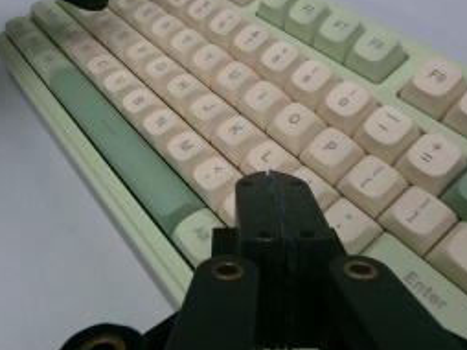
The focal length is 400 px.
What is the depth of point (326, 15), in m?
0.18
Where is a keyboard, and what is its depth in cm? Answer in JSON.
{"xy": [208, 83], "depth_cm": 18.4}
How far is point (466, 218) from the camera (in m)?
0.12
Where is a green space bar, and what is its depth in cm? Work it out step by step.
Position in the image: (170, 201)
Edges: (107, 159), (137, 134)
Span in pixels = sqrt((137 - 107)**2 + (159 - 134)**2) = 39 px
True span ~ 1.6 cm
Distance from the camera = focal length * true span / span in pixels = 400 * 1.6 / 39 = 16.4 cm
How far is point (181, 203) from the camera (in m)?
0.15
